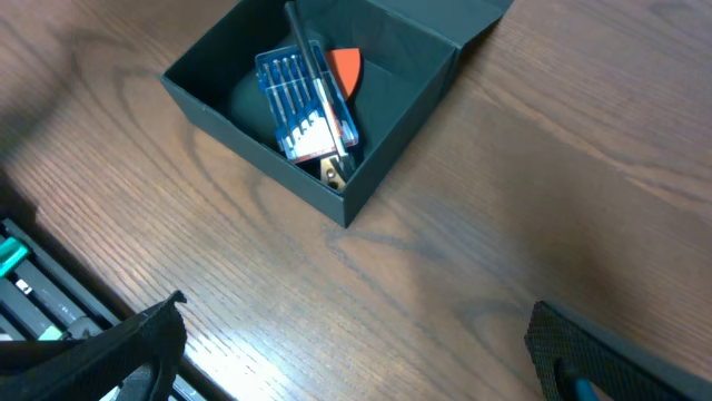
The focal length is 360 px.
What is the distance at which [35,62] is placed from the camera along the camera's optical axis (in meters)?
0.41

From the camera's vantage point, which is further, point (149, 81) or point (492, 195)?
point (149, 81)

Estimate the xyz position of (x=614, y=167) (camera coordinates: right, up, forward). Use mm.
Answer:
(271, 32, 369)

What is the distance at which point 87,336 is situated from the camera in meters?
0.28

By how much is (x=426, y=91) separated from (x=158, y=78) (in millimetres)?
300

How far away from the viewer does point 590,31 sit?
437 mm

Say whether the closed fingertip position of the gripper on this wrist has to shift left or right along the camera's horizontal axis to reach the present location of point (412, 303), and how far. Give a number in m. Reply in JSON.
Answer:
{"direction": "right", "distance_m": 0.053}

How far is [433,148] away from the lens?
37.5 centimetres

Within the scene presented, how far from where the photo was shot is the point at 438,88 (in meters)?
0.35

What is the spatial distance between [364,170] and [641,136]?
0.32 m

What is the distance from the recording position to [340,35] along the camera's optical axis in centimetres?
41.5

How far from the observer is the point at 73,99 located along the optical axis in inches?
15.45

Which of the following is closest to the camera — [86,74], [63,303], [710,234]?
[63,303]

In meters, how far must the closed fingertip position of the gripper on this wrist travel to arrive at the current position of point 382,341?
0.23

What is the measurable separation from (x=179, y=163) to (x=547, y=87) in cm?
40.9

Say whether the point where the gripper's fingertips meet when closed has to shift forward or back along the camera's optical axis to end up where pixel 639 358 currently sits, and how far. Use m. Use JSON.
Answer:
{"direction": "back", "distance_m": 0.032}

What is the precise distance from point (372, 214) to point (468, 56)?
0.23 meters

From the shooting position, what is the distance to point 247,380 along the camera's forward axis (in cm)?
29.6

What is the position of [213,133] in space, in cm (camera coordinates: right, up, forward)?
(-14.0, 6.6, 36.1)

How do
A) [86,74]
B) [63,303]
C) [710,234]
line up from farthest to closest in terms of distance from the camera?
[86,74]
[710,234]
[63,303]

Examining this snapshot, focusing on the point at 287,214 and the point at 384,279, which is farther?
the point at 287,214

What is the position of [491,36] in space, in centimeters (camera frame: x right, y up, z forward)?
(16.7, 19.6, 43.2)

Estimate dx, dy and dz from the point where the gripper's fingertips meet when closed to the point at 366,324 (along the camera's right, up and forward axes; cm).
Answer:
(1.2, -7.4, 21.8)

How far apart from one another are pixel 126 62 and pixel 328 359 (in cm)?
39.3

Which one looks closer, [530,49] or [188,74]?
[188,74]

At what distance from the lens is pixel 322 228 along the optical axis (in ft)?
1.13

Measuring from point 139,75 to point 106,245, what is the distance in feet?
0.65
